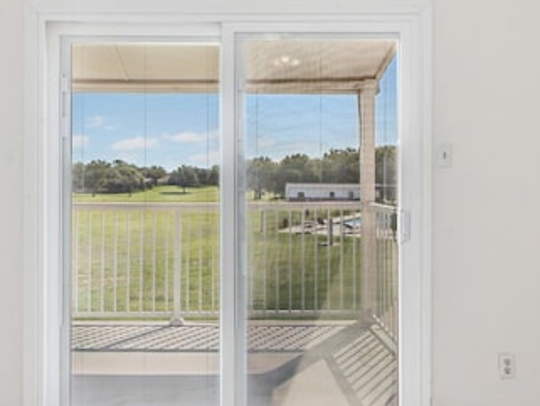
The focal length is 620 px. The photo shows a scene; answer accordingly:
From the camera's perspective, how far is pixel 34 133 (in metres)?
2.81

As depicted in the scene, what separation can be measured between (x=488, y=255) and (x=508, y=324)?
0.33 metres

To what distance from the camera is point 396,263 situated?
9.83 ft

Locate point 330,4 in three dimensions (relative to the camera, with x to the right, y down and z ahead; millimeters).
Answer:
(276, -913, 2847)

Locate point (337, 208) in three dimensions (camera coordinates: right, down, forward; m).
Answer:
(0.32, 0.02, 3.00)

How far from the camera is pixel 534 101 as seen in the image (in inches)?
115

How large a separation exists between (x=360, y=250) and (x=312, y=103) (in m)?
0.74

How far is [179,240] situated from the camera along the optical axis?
3014 millimetres

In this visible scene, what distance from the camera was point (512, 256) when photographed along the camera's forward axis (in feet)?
9.68

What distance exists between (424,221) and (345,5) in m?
1.05

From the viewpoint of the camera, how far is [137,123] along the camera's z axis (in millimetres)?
2984

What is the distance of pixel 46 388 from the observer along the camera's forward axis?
2917mm

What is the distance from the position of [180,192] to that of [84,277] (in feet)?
2.04

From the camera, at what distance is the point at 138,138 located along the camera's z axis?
299 centimetres

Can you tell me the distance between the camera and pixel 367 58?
296 cm

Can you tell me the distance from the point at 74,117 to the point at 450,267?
191cm

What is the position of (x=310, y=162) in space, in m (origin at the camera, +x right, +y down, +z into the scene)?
(0.19, -0.19, 2.97)

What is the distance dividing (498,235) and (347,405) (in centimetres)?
106
